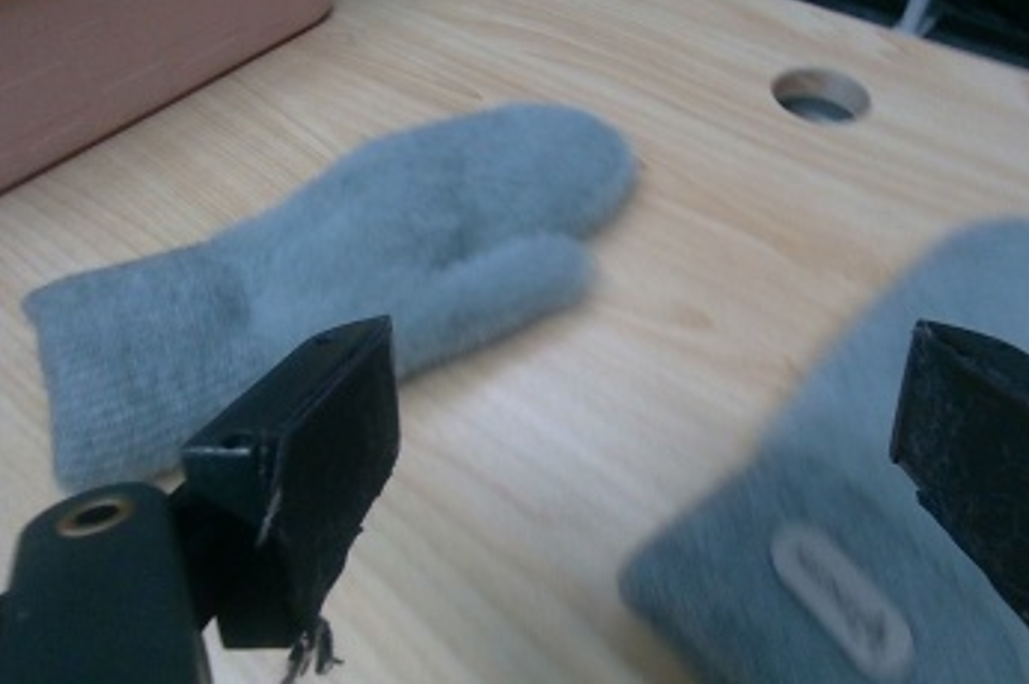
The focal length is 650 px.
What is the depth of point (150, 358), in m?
0.192
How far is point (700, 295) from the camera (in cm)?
24.8
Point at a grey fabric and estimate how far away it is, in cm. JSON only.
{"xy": [426, 236], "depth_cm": 23.0}
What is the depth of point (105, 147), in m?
0.302
